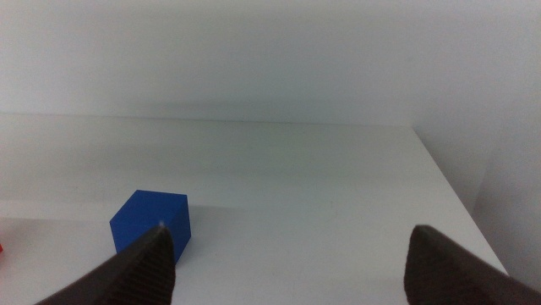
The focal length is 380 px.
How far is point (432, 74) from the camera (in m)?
0.604
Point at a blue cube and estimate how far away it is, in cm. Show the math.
Position in the image: (150, 208)
Edge pixels: (111, 221), (189, 229)
Apparent size = √((189 − 111)² + (229 − 221)²) = 78 px
Physical size ≈ 7.2 cm
Distance from the camera = focal length × physical size / apparent size = 380 × 7.2 / 78 = 35.1 cm
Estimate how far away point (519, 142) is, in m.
0.588
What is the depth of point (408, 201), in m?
0.453
